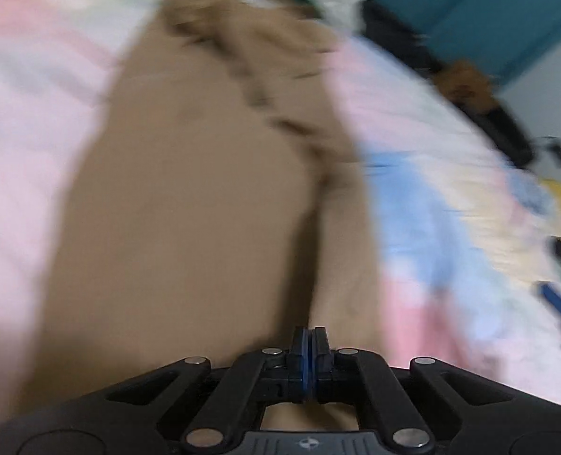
Looking at this photo, what's the depth of the spot at (537, 135)? Answer in millimetres. A rough figure will do. Leave out the unit. Answer: 1492
I wonder if the spot at (500, 78) is further away from the camera than the spot at (135, 109). Answer: Yes.
please estimate depth for the spot at (392, 86)
Answer in millimetres. A rough figure will do. Leave out the unit. Answer: 621
Is distance camera to the spot at (540, 252) smaller than 490 millimetres? Answer: No.
The spot at (20, 377) further away than the spot at (78, 70)? Answer: No.
The spot at (78, 70) and the spot at (500, 78): distance? Answer in millimetres. A rough figure will do. Leave out the unit. Answer: 2212
